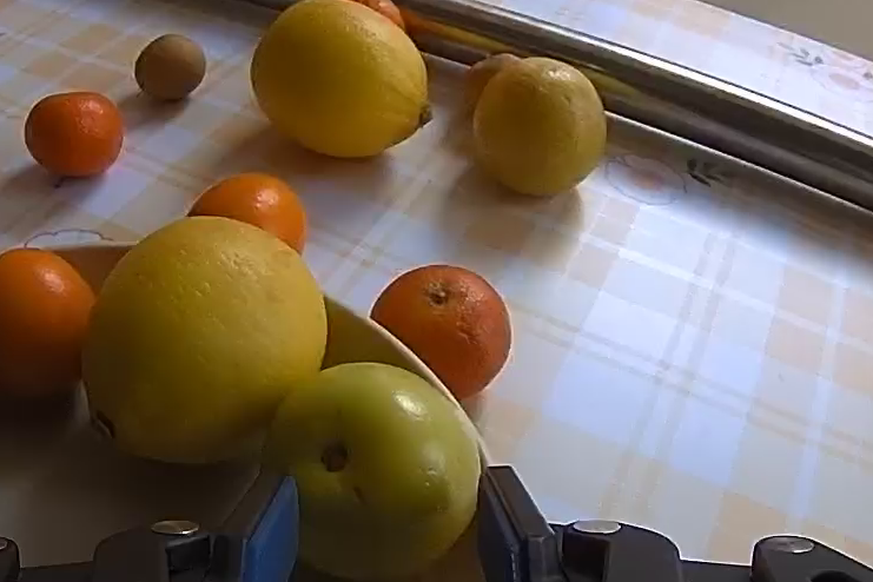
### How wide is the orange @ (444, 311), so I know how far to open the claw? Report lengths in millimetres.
About 35 millimetres

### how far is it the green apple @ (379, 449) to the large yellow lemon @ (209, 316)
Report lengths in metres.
About 0.048 metres

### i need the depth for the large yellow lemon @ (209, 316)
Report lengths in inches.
About 7.4 inches

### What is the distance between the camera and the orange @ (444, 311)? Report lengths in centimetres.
About 22.4 centimetres

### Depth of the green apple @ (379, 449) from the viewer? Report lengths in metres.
About 0.170 metres

